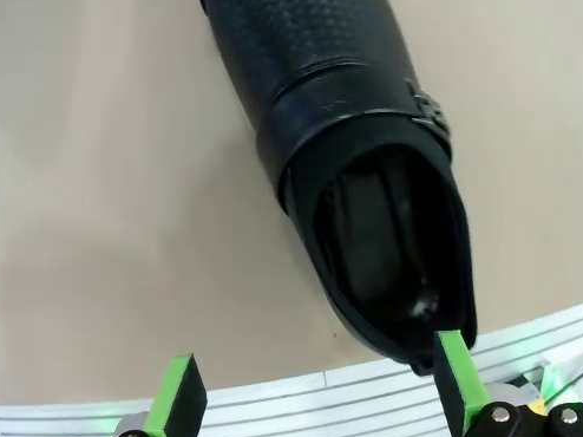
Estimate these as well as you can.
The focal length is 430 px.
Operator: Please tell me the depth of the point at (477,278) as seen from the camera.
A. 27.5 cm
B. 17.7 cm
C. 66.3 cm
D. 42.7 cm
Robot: A
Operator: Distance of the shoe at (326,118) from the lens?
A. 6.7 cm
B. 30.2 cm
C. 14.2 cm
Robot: C
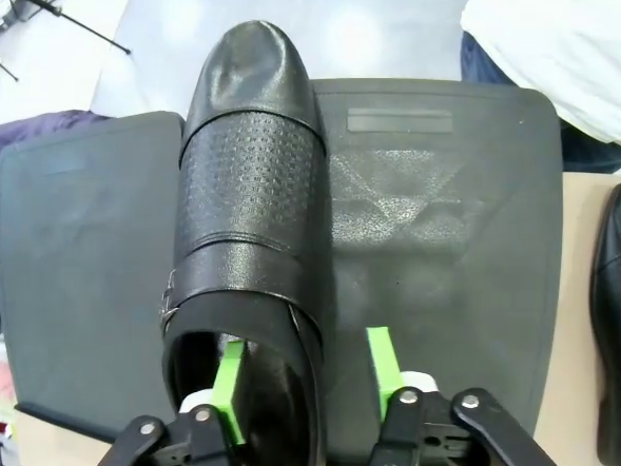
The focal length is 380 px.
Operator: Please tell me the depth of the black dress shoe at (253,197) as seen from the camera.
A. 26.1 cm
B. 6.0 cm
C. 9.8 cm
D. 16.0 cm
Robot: D
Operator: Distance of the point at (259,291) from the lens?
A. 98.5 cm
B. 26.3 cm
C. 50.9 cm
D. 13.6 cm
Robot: D
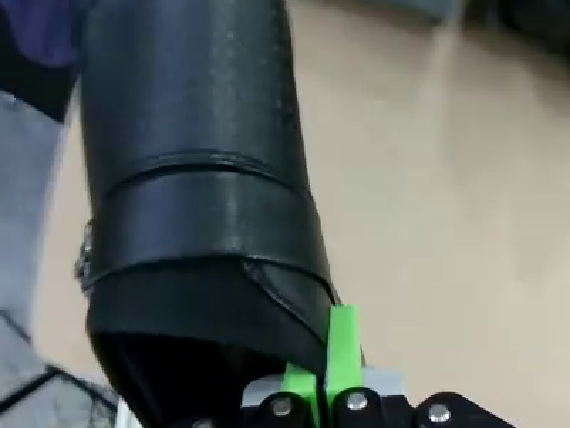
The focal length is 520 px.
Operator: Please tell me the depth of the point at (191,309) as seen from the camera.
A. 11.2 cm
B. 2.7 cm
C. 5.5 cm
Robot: A
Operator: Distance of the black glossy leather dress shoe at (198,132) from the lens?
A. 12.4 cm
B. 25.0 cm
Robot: A
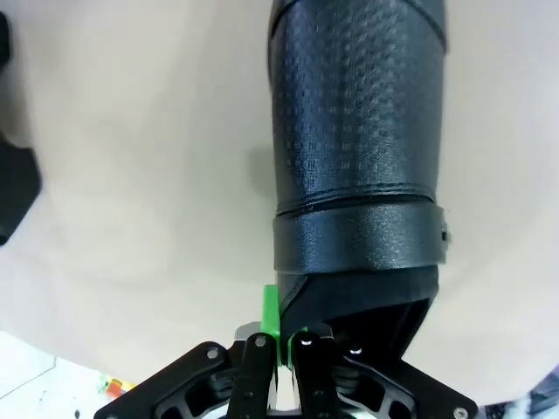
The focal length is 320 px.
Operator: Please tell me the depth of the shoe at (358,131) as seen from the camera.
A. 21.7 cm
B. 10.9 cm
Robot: B
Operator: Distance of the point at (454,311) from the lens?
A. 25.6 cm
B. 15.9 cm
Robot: A
